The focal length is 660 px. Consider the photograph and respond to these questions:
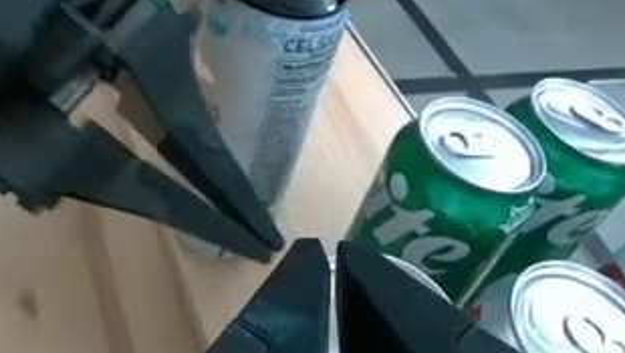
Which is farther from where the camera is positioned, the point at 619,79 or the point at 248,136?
the point at 619,79

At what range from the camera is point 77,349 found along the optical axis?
0.340m

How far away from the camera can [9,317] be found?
1.122 ft

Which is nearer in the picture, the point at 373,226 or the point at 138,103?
the point at 138,103

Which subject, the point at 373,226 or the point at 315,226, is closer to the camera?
the point at 373,226

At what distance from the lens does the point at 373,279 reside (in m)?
0.088

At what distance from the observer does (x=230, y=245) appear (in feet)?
0.669

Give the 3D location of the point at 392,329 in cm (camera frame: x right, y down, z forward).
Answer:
(0.9, 1.7, 7.4)

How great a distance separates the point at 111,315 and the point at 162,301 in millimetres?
29

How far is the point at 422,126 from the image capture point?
0.871ft

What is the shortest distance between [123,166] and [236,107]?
0.286 feet

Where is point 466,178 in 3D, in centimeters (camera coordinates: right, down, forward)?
(5.8, 0.1, 25.3)

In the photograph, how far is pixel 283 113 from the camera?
264 mm

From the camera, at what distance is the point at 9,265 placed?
0.362 m

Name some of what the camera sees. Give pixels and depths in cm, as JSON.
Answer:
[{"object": "green cans", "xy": [498, 210], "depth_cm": 25.6}]

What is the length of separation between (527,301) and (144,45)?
5.82 inches

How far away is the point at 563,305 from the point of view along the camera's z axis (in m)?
0.223

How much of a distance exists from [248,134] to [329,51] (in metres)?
0.048
